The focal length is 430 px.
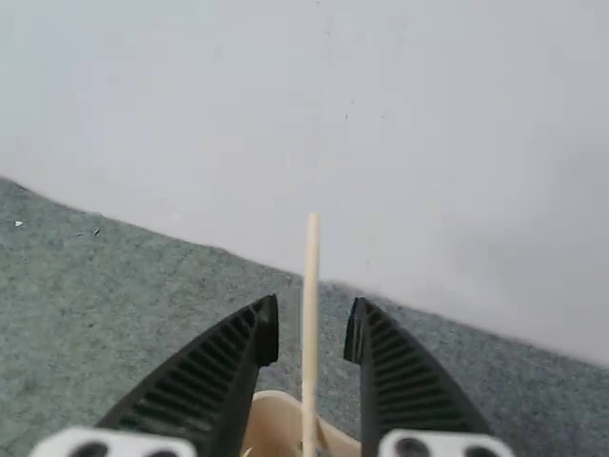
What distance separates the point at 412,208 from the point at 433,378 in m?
0.269

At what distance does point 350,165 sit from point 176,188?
7.82 inches

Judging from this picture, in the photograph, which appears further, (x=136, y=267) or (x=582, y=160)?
(x=136, y=267)

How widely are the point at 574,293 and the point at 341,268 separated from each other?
0.194 meters

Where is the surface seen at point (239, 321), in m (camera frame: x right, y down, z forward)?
(-0.016, 0.025, 0.113)

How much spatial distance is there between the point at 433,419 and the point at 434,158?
256mm

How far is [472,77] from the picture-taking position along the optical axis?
0.267 meters

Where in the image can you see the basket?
(278, 410)

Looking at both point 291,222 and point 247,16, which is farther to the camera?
point 291,222

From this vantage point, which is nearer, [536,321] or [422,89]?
[422,89]

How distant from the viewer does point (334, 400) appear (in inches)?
13.89

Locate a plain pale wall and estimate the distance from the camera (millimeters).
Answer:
(382, 114), 307 millimeters

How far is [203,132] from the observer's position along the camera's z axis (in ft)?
1.267

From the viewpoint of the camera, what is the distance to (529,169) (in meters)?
0.289

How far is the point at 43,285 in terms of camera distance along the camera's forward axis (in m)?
0.454

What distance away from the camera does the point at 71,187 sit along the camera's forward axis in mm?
524

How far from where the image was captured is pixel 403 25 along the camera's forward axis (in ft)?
0.863

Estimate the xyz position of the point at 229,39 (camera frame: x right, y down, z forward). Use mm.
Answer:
(-51, -135, 315)

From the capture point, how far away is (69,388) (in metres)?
0.366
